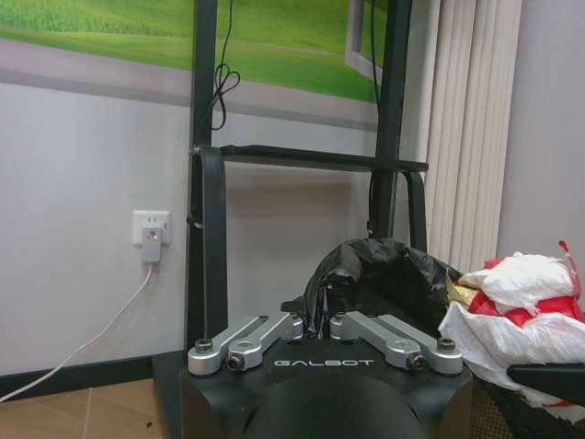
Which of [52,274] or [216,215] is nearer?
[216,215]

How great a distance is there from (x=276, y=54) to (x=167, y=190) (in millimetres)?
452

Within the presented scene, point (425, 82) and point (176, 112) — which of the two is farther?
point (425, 82)

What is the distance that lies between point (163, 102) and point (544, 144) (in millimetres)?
1096

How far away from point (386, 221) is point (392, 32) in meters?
0.51

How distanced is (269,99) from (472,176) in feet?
2.16

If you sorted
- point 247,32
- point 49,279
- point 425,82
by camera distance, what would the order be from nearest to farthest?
point 49,279, point 247,32, point 425,82

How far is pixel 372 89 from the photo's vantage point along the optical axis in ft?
3.60

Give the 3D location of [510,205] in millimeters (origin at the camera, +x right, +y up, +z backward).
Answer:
(717, 45, -1185)

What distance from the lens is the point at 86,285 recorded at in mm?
839

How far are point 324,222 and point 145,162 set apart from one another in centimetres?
51.6

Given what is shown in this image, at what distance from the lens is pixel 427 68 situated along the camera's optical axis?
1006 millimetres

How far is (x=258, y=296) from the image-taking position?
1.02 meters

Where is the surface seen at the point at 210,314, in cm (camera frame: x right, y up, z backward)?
(-15.0, -17.3, -65.7)

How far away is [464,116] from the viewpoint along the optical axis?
1082 millimetres

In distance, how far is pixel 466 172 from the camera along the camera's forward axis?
1.10 metres

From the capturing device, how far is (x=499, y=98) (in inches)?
44.08

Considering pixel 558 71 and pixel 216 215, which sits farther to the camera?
pixel 558 71

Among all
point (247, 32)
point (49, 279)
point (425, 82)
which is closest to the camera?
point (49, 279)

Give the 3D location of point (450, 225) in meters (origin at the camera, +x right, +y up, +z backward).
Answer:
(0.480, -0.020, -1.099)

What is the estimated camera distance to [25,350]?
80.4 cm

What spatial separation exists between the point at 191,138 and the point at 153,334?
507 mm

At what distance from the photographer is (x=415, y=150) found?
3.403ft
